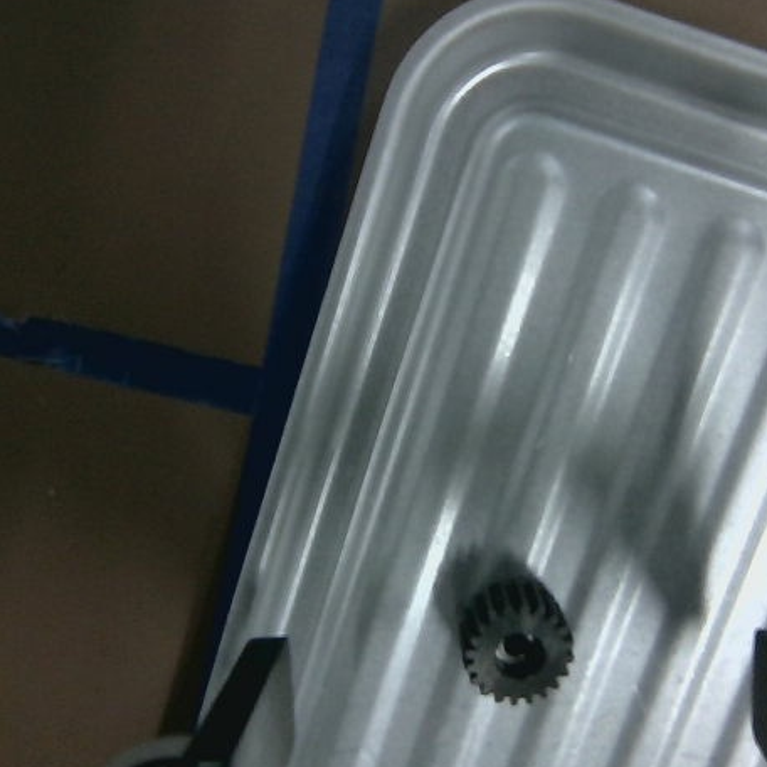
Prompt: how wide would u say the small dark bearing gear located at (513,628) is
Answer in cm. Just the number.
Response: 2.1

